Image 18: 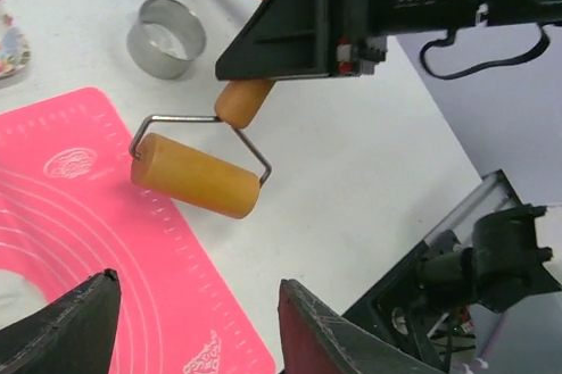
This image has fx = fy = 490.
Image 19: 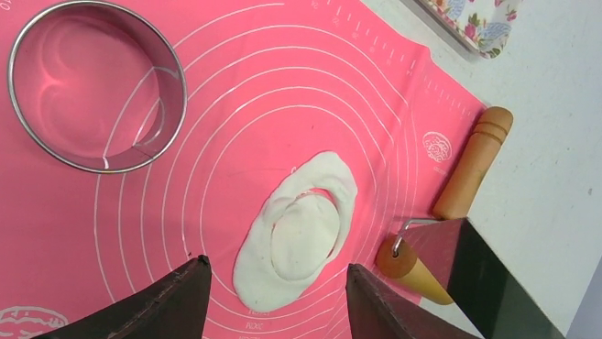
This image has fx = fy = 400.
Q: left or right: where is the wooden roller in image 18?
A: Left
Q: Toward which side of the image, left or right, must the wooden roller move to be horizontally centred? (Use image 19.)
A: Left
